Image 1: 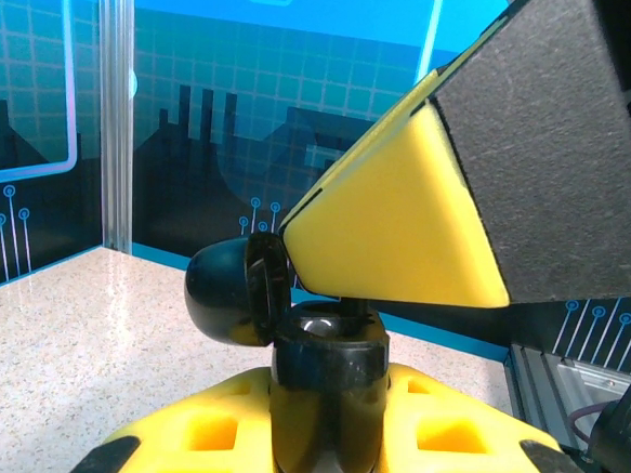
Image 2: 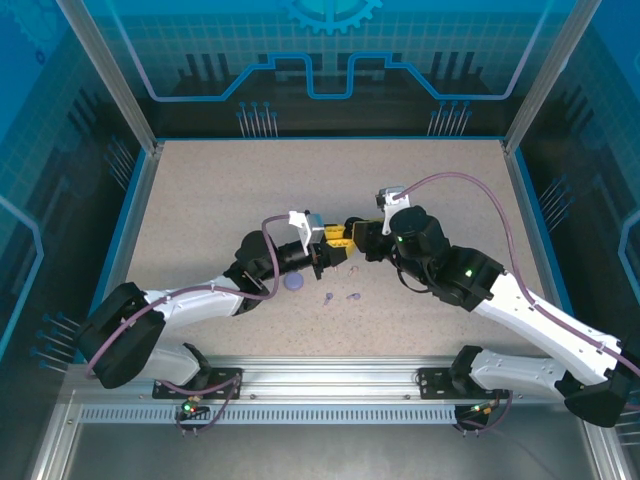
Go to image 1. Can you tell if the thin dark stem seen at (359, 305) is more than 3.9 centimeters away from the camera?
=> Yes.
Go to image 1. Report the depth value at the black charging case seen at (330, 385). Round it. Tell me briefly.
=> Roughly 6 centimeters.
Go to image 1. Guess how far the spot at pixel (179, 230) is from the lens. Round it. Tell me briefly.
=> Estimated at 79 centimeters.
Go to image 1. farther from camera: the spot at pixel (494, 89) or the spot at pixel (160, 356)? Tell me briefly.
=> The spot at pixel (160, 356) is the more distant one.
